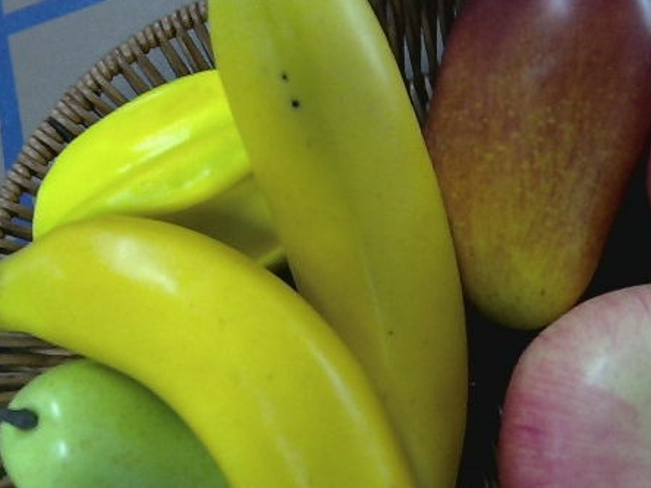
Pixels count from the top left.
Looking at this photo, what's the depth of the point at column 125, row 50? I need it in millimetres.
Roughly 225 mm from the viewpoint.
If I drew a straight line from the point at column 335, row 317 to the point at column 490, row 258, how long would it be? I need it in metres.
approx 0.046 m
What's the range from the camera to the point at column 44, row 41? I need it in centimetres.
Its depth is about 28.4 cm.
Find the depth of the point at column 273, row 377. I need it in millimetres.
The camera is 139 mm from the point at column 273, row 377.
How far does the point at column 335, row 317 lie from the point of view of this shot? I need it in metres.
It's roughly 0.158 m from the lens.
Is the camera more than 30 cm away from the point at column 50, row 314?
no
